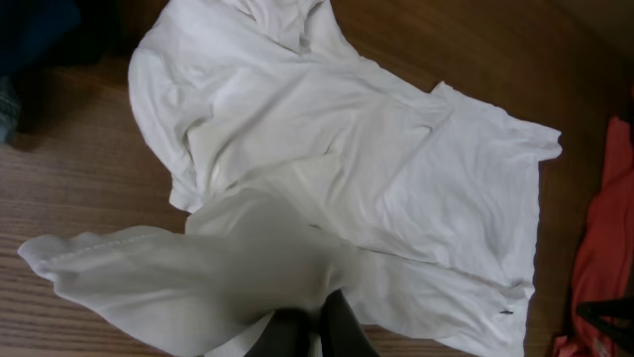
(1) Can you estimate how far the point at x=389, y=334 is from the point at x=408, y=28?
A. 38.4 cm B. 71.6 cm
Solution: A
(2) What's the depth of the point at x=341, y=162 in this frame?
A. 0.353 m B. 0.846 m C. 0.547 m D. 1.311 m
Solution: A
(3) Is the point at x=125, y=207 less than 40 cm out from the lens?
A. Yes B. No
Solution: A
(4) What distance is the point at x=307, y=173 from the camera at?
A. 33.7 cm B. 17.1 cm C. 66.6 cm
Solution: A
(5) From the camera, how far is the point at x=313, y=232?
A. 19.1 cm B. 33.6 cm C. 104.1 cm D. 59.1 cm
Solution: B
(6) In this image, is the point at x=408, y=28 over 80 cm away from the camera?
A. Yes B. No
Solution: B
